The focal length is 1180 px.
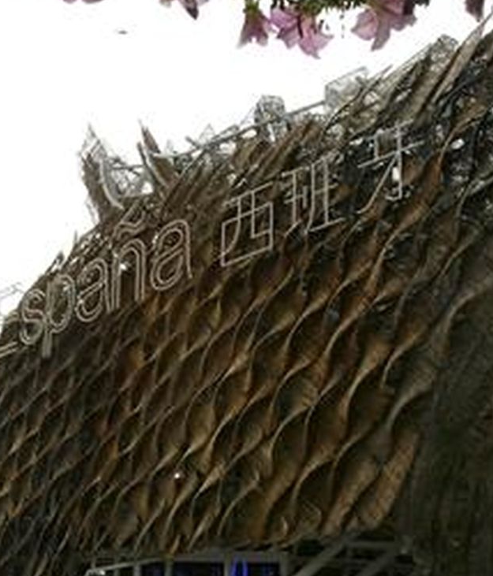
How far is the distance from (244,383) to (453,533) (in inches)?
248

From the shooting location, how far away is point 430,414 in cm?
2613

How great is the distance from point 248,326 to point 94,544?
25.4 feet

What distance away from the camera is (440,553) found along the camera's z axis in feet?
90.6

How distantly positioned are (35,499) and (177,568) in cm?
467

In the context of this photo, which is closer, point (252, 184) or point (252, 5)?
point (252, 5)

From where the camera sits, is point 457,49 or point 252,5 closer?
point 252,5

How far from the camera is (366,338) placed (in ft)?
89.9

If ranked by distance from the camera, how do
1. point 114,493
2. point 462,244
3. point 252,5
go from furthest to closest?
point 114,493 > point 462,244 > point 252,5

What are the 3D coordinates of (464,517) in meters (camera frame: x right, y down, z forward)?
(5.23, 5.49, 27.82)

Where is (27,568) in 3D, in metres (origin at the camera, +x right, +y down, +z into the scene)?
(-6.32, 8.08, 33.93)

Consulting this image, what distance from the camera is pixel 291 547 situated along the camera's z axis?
103ft

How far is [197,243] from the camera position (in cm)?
3206

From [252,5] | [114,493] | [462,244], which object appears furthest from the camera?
[114,493]

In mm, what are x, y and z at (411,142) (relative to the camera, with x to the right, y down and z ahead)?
(3903, -3443, 28119)

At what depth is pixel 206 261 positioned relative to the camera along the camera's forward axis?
103 feet

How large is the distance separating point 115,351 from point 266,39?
1190 inches

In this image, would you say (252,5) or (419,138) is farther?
(419,138)

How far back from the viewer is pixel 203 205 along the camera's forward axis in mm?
32645

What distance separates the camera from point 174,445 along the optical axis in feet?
101

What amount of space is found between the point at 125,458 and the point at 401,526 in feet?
29.1

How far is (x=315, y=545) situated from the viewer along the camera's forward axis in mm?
34310

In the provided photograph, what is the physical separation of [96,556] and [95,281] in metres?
8.20
